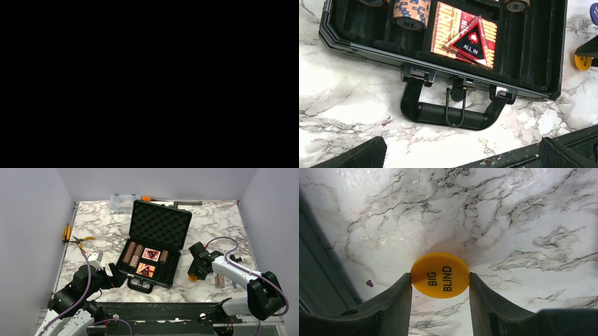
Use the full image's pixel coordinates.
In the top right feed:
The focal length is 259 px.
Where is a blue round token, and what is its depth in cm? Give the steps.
Position in the image: (597, 13)
Endpoints: (597, 2), (597, 25)
Size in the image = 25 - 2 = 23 px
Physical size ~ 5.0 cm
Distance = focal length * physical size / size in the image = 259 * 5.0 / 23 = 56.3 cm
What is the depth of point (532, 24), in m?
0.416
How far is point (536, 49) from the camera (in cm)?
41.4
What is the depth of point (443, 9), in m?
0.317
